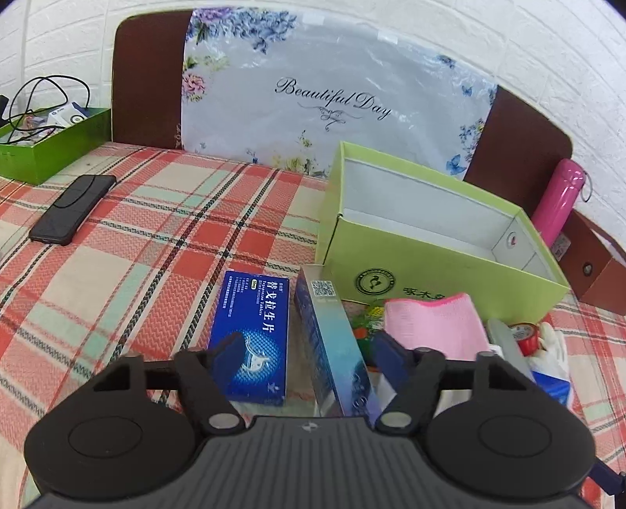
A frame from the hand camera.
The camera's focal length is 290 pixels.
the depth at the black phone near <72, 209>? 0.266 m.
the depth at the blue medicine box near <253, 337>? 0.196 m.
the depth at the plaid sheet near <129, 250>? 0.253 m.
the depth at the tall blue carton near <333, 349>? 0.163 m.
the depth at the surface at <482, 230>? 0.373 m.
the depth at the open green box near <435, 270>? 0.228 m.
